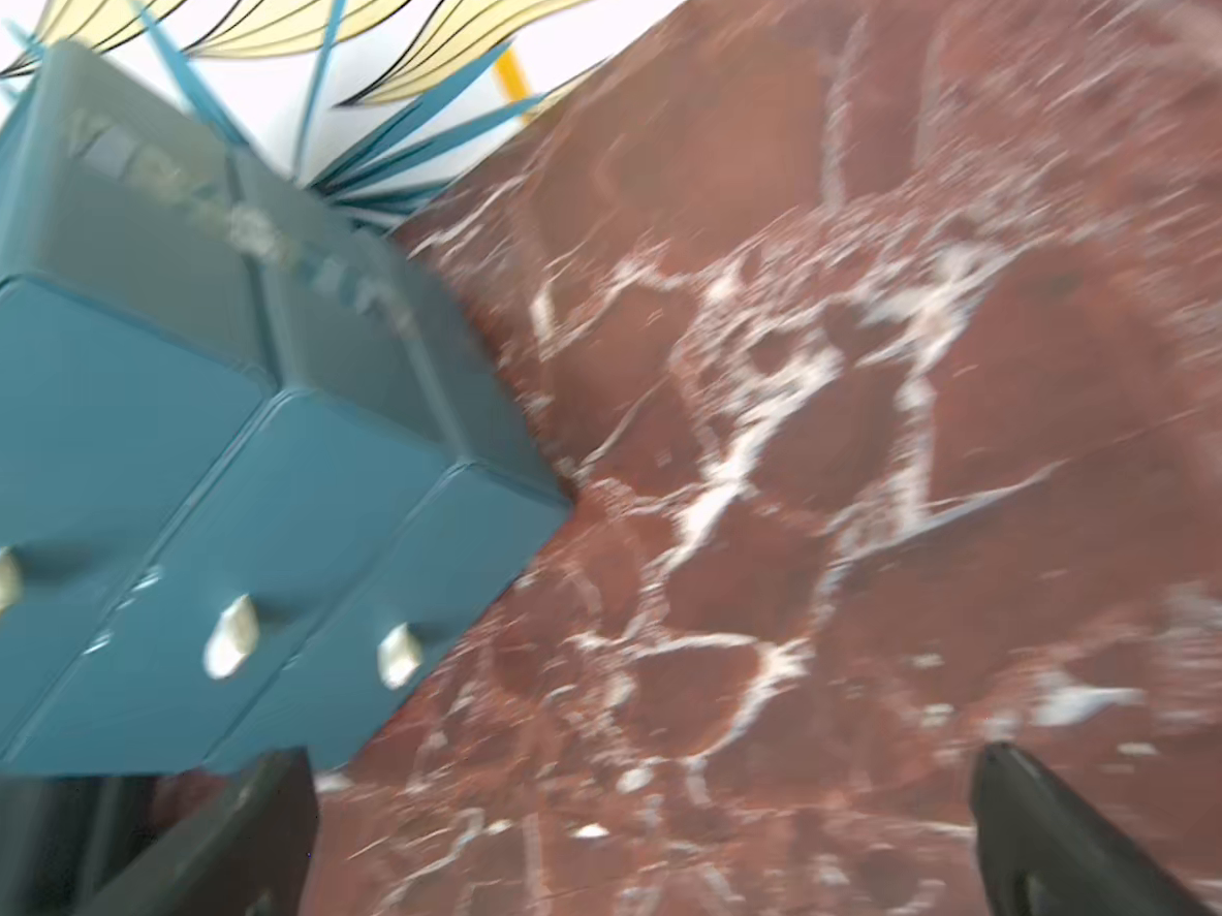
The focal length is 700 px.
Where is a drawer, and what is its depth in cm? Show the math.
Location: (306, 507)
Edges: (96, 770), (377, 418)
Size in pixels = √((377 - 96)² + (770 - 418)²) = 450 px
Physical size ≈ 17.1 cm
Depth = focal length × physical size / size in pixels = 700 × 17.1 / 450 = 26.6 cm
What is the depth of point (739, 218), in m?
0.346
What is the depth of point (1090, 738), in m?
0.197
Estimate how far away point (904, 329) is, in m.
0.274
